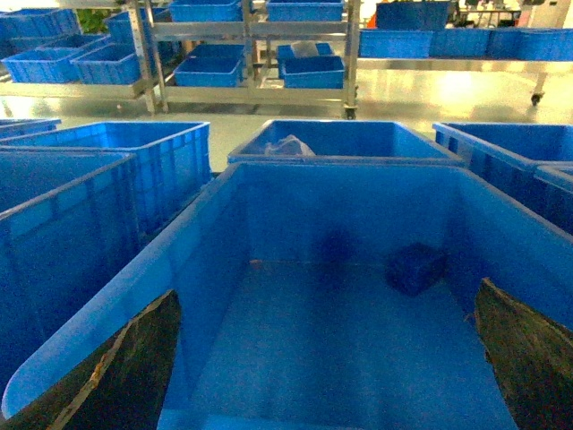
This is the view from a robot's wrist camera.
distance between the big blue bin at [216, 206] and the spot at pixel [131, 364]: 31 cm.
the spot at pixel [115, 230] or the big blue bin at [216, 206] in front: The big blue bin at [216, 206].
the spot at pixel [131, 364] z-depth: 8 cm.
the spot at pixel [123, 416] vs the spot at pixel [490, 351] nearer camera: The spot at pixel [123, 416].
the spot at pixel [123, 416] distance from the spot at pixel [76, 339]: 12 cm.
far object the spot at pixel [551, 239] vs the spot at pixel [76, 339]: The spot at pixel [551, 239].
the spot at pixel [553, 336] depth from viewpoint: 7 cm.
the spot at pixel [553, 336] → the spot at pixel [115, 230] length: 53 cm.
